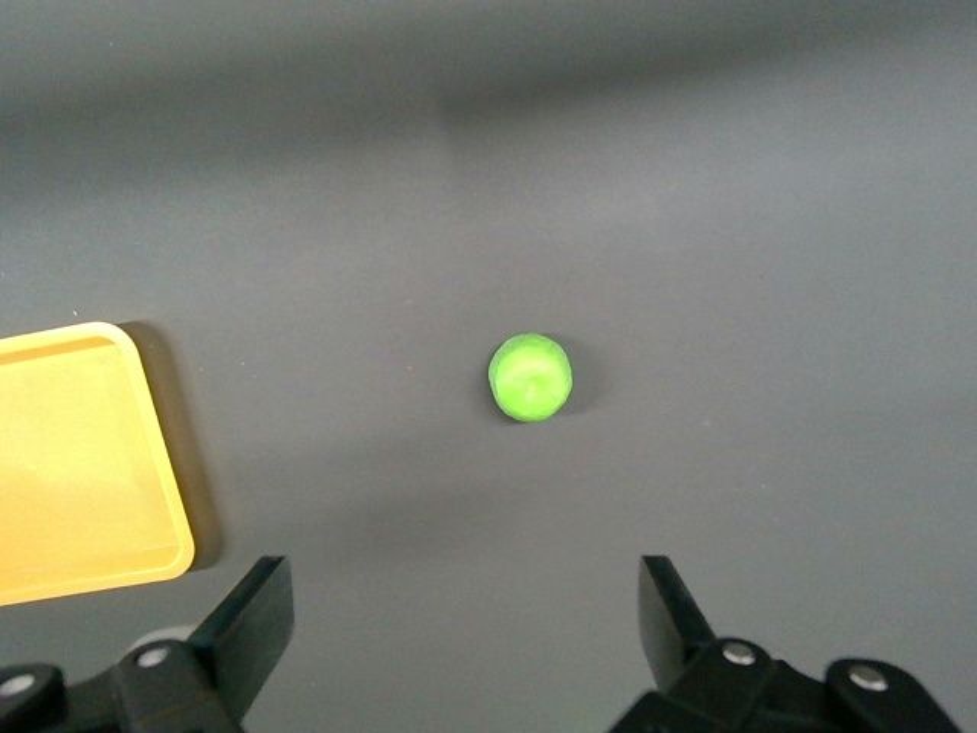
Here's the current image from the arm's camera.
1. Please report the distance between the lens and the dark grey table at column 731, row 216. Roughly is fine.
541 millimetres
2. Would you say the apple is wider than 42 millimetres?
Yes
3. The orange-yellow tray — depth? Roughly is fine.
601 millimetres
